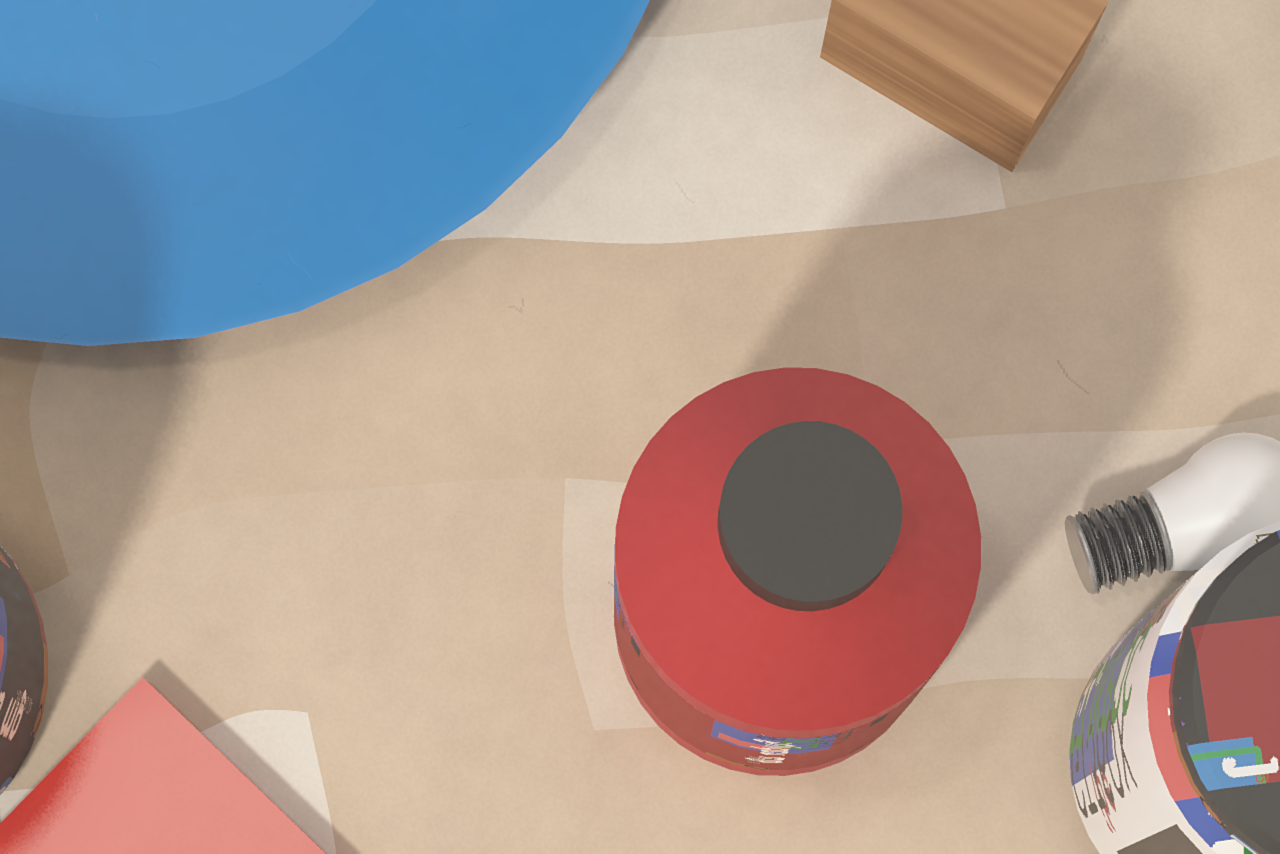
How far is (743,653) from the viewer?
2.092 ft

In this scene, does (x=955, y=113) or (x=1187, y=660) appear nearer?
(x=1187, y=660)

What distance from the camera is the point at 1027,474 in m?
0.756

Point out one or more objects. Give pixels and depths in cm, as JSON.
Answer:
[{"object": "bulb", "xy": [1181, 514], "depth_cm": 73.1}]

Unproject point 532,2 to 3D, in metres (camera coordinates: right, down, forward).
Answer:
(-0.022, -0.086, 0.757)

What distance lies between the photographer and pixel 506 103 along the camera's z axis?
0.749 m

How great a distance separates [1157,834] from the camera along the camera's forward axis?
2.178 feet

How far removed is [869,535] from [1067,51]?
154 mm

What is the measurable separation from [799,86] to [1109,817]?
168mm

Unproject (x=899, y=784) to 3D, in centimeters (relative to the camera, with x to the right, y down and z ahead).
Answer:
(5.2, 7.1, 74.5)

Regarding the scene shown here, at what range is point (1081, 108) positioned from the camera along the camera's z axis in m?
0.769

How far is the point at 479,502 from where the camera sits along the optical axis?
75.4 cm

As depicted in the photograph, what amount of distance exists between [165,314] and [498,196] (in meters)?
0.070

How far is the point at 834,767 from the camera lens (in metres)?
0.746

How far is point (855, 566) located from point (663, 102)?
184 millimetres

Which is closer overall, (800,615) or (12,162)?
(800,615)

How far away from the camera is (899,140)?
768mm

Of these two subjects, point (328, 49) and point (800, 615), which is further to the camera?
point (328, 49)
